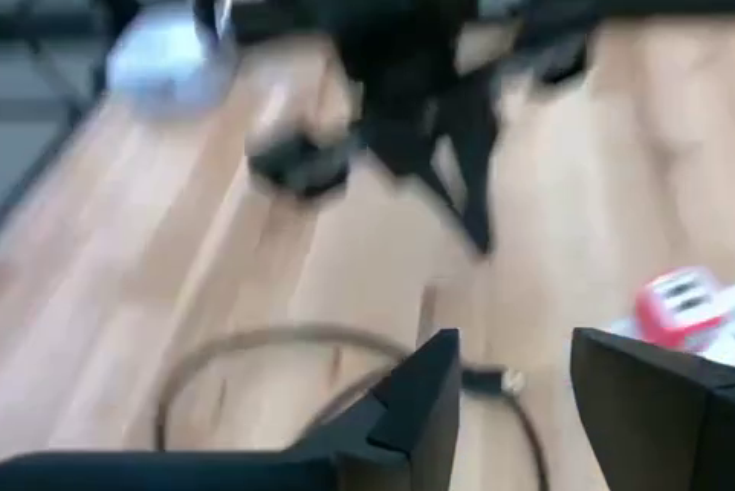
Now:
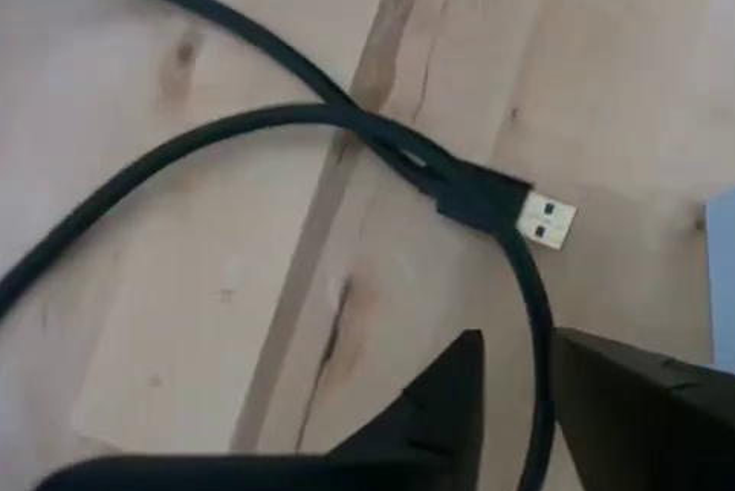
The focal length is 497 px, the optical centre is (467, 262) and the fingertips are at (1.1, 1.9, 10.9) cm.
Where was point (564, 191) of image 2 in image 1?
[522, 368]
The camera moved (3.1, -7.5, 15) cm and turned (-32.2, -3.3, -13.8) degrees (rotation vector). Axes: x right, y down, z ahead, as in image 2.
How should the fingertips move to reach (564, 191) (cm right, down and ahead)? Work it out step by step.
In image 1: (522, 368)
Lens distortion: small
Corrected for the turn = (522, 368) rotated by (32.2, 3.3, 13.8) degrees = (561, 97)
Shift in y = 97 - 191 = -94 px
Pixels from centre = 97 - 262 = -165 px
Depth = (focal length · move down - pixels from centre · move ahead) / shift = (497 · (-7.5) - (-165) · 15) / (-94) = (-3727.5 - (-2475)) / (-94) = -1252.5 / (-94) = 13.3 cm
Right of the camera = (x - centre x) · depth / focal length = (564 - 467) · 13.3 / 497 = 2.6 cm
Down from the camera = (y - centre y) · depth / focal length = (191 - 262) · 13.3 / 497 = -1.9 cm
From the fingertips = (right, down, depth) - fingertips = (2.6, -1.9, 13.3) - (1.1, 1.9, 10.9) = (1.5, -3.8, 2.4) cm
Is that point where the fingertips would close? no
